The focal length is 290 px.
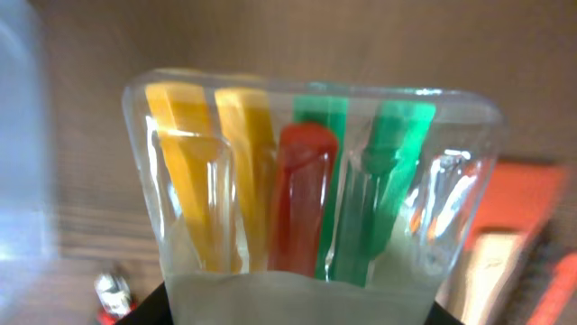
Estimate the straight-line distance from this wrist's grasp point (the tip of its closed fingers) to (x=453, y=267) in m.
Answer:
0.21

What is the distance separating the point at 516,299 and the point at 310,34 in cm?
28.8

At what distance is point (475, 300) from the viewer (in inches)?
9.22

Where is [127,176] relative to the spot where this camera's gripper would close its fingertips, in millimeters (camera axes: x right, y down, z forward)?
(-100, -25, 90)

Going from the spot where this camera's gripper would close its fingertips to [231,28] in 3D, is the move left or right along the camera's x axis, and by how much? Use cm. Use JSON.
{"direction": "left", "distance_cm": 3.2}

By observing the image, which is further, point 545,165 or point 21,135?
point 545,165

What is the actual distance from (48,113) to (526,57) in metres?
0.32

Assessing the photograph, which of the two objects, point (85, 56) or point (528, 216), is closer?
point (85, 56)

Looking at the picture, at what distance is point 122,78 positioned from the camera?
0.561 ft

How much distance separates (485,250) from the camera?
22.1 cm

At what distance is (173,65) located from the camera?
0.17 m

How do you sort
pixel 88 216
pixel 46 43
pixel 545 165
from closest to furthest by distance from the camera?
pixel 46 43 < pixel 88 216 < pixel 545 165

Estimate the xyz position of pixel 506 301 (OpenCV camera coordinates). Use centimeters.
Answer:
(19.7, 12.5, 25.9)

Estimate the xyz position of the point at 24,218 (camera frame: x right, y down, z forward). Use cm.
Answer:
(-16.4, 3.6, 18.1)

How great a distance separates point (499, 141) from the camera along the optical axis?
0.702 feet

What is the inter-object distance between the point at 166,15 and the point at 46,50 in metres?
0.07

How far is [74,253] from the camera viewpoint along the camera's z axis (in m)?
0.19

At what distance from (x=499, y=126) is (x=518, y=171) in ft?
0.13

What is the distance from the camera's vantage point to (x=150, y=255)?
20.0 cm

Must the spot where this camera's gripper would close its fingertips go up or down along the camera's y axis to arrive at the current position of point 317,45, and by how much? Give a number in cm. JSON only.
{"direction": "up", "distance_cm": 10.7}

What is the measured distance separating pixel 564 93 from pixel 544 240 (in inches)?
4.87

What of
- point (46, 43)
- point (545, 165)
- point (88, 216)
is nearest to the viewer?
point (46, 43)

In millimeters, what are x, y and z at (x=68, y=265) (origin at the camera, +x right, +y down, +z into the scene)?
(-145, 70, 193)

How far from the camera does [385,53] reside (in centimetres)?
19.0

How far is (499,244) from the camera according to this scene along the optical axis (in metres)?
0.22

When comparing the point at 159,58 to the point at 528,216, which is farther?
the point at 528,216

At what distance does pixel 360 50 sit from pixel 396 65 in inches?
1.07
